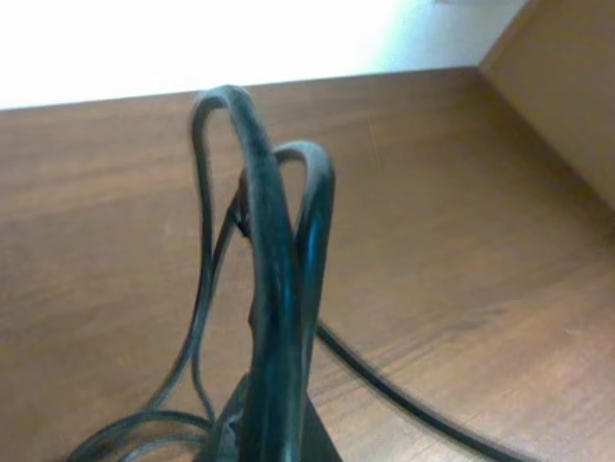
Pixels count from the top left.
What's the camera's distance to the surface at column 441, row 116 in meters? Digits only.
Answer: 0.765
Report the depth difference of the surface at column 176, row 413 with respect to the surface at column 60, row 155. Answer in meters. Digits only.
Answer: -0.101
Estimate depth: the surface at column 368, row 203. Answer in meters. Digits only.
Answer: 0.584
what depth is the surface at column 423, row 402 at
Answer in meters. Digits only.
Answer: 0.448
